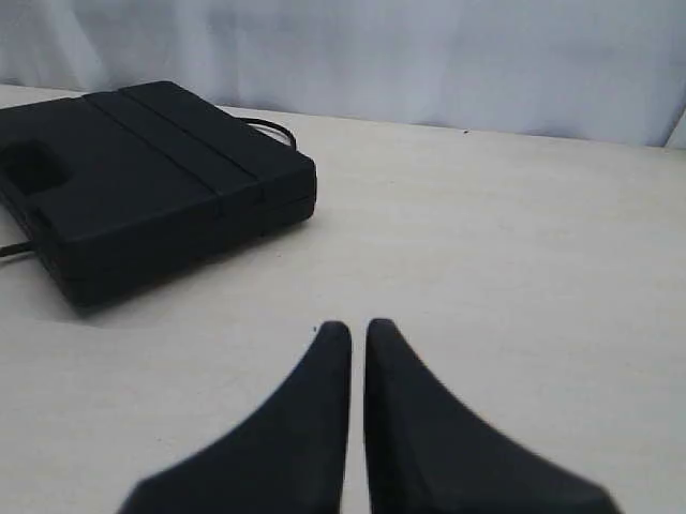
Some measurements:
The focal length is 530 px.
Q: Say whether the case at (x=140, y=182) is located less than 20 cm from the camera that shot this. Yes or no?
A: No
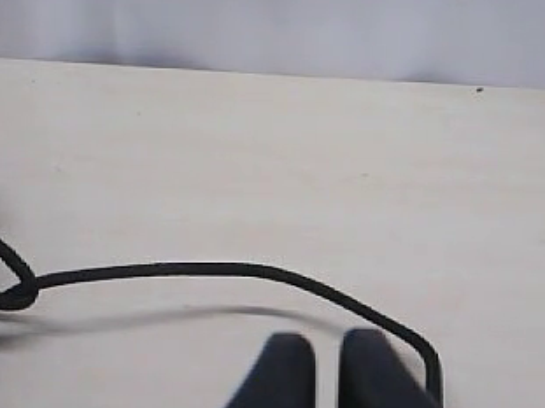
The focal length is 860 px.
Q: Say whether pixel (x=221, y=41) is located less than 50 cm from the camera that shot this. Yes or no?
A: No
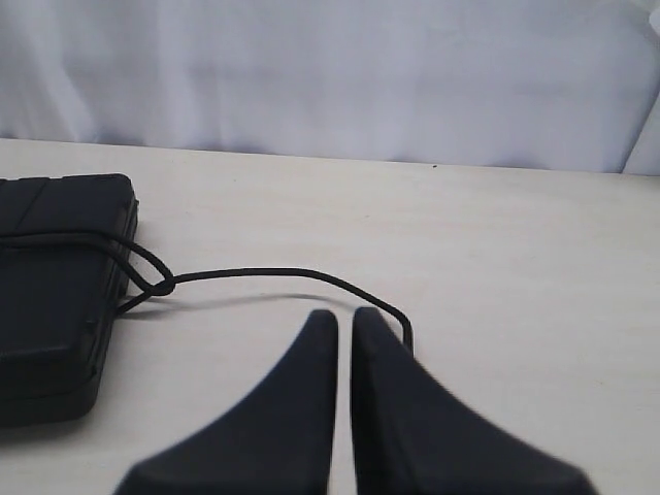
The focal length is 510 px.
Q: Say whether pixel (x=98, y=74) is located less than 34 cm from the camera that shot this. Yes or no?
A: No
